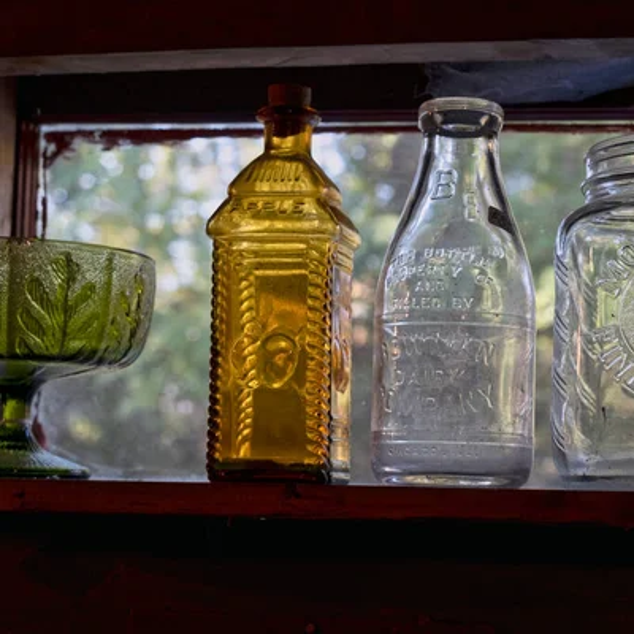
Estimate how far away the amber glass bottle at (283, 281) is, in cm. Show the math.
Edge pixels: (283, 83), (283, 480)
True size ≈ 24.1 cm
Size in the image = 480 − 83 = 397 px
Focal length ≈ 2060 px
Distance = focal length × true size ÷ size in the image = 2060 × 24.1 ÷ 397 = 125.1 cm
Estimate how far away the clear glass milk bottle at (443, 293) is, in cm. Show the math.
Edge pixels: (453, 97), (453, 486)
True size ≈ 23.7 cm
Size in the image = 486 − 97 = 389 px
Distance = focal length × true size ÷ size in the image = 2060 × 23.7 ÷ 389 = 125.5 cm
